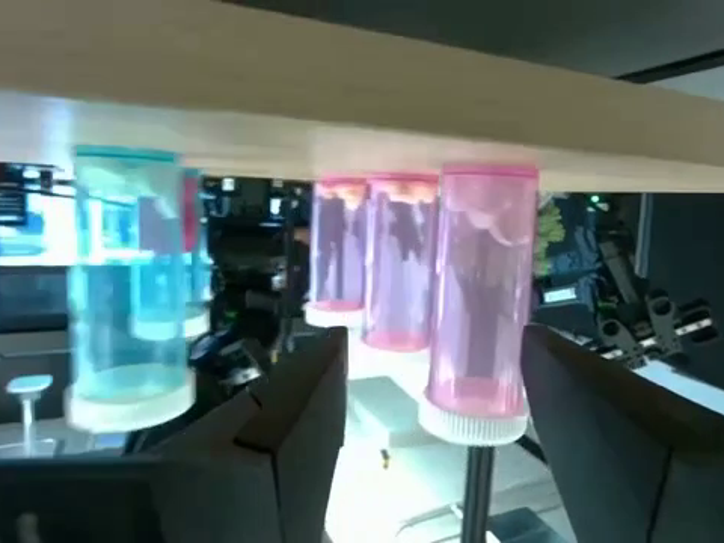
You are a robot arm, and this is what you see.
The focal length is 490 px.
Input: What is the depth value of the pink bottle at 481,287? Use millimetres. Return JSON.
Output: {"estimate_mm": 109}
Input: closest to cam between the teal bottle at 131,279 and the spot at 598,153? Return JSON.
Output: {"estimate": "spot at 598,153"}
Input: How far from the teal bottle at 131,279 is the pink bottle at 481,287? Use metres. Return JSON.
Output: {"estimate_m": 0.077}
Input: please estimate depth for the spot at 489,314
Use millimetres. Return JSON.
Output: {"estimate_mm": 109}
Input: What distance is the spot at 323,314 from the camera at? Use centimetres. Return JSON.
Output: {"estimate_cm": 20.7}
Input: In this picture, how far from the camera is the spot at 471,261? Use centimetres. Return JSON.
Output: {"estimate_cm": 10.9}
